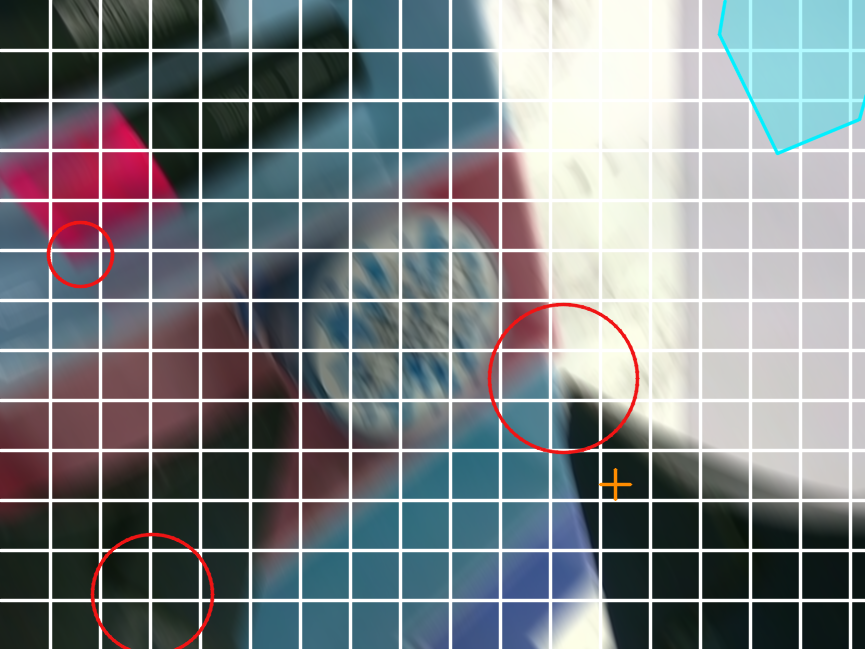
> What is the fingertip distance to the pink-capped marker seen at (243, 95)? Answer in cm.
10.0 centimeters
